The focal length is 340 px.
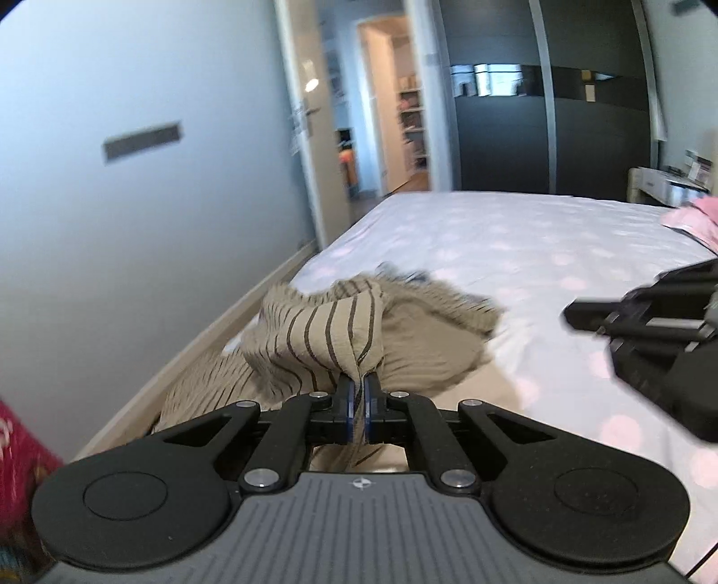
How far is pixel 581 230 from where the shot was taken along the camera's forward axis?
0.979m

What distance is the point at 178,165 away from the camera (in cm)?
123.1

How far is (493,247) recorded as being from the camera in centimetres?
91.9

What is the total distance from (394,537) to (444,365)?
361 mm

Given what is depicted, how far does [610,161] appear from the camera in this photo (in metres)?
1.770

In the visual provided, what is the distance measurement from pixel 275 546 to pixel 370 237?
3.581ft

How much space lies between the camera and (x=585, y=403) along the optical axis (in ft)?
1.319

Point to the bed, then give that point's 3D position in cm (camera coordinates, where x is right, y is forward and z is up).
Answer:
[515,242], at (47.2, 93.6, 18.1)

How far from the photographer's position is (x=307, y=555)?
0.135ft

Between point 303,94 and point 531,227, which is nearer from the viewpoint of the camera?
point 531,227

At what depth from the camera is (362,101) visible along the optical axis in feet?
9.972

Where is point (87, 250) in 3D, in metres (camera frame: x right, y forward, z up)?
(-0.992, 0.917, 0.187)

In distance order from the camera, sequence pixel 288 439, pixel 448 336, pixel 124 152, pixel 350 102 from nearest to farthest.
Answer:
pixel 288 439, pixel 448 336, pixel 124 152, pixel 350 102

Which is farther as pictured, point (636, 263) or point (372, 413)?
point (636, 263)

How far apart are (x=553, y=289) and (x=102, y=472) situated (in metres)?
0.810

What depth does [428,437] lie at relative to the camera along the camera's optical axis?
0.250 ft

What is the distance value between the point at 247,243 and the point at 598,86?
102.64 inches

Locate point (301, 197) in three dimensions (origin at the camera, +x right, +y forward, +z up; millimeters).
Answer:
(-372, 2037, 662)
